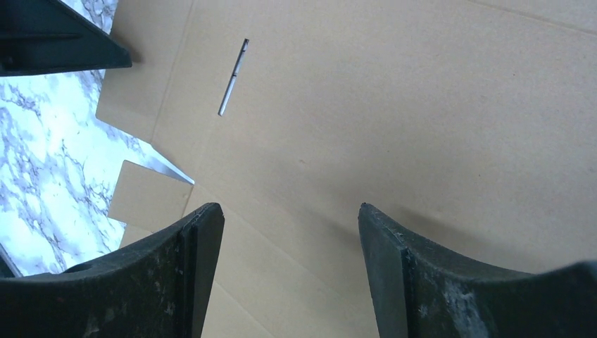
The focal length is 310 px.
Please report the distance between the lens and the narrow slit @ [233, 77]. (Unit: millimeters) 232
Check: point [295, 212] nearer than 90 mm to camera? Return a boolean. False
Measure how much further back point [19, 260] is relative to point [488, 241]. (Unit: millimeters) 268
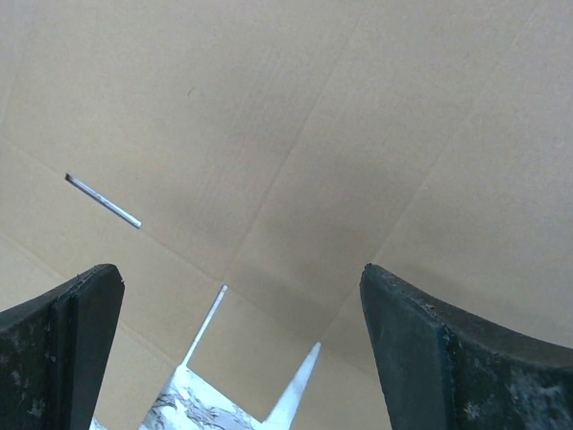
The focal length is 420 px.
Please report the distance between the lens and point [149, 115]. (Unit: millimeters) 229
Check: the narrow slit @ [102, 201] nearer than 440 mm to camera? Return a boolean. True
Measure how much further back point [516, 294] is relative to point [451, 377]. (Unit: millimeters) 106
